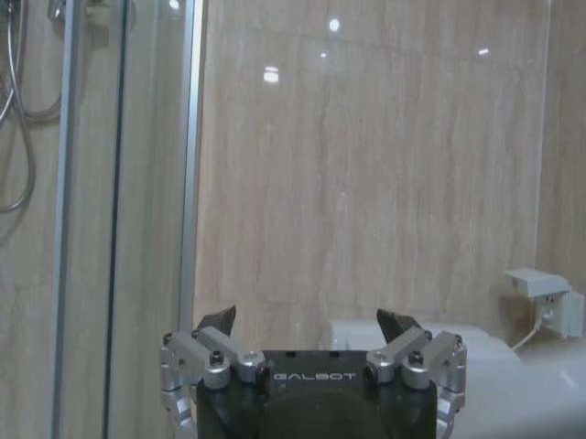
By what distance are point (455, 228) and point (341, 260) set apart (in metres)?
0.359

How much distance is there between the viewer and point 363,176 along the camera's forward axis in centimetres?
87.2

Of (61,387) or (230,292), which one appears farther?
(230,292)

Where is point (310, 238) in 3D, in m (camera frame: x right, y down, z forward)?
(0.048, 0.032, 0.842)

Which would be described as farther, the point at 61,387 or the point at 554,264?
the point at 554,264

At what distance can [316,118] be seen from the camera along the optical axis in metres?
0.864

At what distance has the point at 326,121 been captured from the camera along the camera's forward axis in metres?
0.867

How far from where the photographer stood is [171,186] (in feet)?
2.346

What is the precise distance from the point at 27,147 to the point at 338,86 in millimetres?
834

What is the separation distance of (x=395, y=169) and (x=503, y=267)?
39.5 cm

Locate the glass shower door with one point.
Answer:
(120,184)

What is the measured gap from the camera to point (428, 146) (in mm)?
896

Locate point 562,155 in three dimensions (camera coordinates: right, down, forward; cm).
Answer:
(81.7, -15.5, 89.1)

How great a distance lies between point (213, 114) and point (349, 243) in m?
0.468

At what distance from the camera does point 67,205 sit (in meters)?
0.363

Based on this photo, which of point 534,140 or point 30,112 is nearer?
point 30,112

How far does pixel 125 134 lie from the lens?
0.456m

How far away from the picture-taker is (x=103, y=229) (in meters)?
0.410
